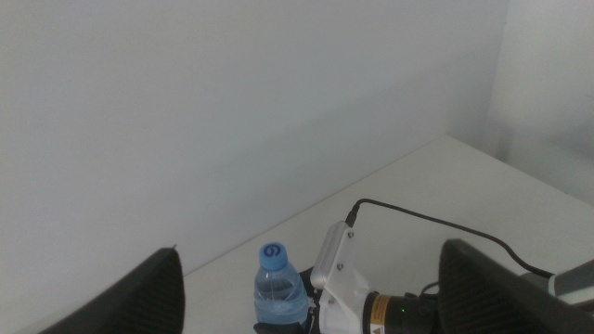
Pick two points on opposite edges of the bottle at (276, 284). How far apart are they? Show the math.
Real span: about 5.5 cm
Edge pixels: (254, 284), (303, 284)
Apparent span = 303 - 254 = 49 px
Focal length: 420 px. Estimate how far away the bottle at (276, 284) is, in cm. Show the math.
Distance from the camera = focal length * real span / apparent span = 420 * 5.5 / 49 = 47.1 cm
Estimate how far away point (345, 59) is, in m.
0.65
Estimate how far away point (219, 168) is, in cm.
60.8
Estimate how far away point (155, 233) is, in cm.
59.7
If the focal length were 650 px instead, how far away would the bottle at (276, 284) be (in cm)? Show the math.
Distance from the camera = focal length * real span / apparent span = 650 * 5.5 / 49 = 73.0 cm
